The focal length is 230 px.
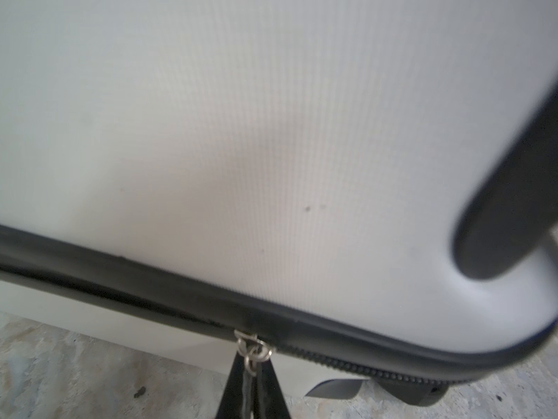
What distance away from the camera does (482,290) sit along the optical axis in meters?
0.06

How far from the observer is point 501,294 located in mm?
59

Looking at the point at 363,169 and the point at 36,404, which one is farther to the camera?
the point at 36,404

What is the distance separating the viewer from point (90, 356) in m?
0.15

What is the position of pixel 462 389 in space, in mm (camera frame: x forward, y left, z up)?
(179, -129, -120)

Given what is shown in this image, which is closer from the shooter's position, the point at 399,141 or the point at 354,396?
the point at 399,141

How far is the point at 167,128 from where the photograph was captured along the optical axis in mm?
41

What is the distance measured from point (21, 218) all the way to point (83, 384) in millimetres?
151

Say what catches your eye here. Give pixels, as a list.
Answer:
- black zipper [358, 370]

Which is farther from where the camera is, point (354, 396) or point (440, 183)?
point (354, 396)

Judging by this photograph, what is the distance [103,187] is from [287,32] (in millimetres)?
45

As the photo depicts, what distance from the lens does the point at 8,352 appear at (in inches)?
5.44

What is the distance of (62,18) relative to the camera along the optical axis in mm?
34

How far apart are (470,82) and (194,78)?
4.3 cm

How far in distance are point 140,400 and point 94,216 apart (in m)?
0.15

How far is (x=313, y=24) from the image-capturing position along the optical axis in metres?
0.04

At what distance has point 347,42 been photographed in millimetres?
38

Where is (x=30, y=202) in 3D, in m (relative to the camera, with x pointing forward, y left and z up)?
(0.049, 0.060, 0.002)
